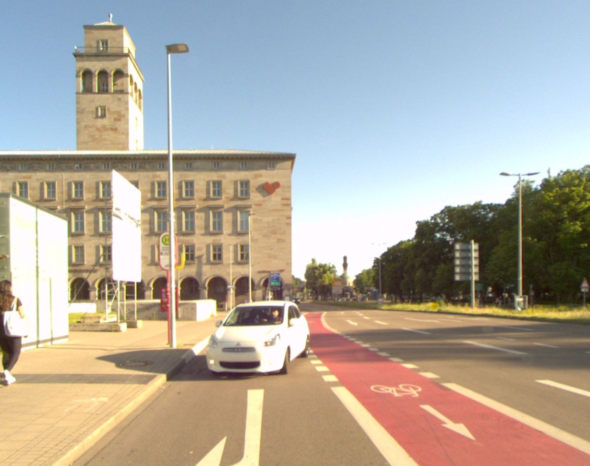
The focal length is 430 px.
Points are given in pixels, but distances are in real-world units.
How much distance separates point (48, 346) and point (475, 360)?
1219cm

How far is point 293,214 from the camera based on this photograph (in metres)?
57.2

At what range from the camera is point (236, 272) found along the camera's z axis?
5557 cm

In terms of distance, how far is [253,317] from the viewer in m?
10.2

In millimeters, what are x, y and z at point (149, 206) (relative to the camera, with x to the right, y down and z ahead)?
(-19040, -3307, 55893)

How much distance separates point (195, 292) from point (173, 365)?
164 feet

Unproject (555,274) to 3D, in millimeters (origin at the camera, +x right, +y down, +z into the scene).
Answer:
(31426, 5289, 54159)

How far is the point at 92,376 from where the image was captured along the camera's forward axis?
8.18 m

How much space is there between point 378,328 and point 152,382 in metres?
14.5

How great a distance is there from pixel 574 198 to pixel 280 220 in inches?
1389

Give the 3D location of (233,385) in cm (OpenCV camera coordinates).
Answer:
(-122, 294, 791)

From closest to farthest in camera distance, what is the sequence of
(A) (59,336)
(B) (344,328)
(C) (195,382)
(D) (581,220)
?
(C) (195,382) < (A) (59,336) < (B) (344,328) < (D) (581,220)

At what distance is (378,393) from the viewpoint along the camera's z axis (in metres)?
7.04

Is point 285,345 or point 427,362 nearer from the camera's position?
point 285,345

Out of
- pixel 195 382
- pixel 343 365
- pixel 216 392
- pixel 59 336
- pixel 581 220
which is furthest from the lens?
pixel 581 220

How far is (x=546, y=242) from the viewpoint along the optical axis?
192 ft

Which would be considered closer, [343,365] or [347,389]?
[347,389]

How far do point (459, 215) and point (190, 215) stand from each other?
1843 inches

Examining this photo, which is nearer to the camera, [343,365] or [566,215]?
[343,365]

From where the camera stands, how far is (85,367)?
916 centimetres

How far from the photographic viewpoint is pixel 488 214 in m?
75.5

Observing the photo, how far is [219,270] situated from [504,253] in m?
36.3

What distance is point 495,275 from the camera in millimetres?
55758
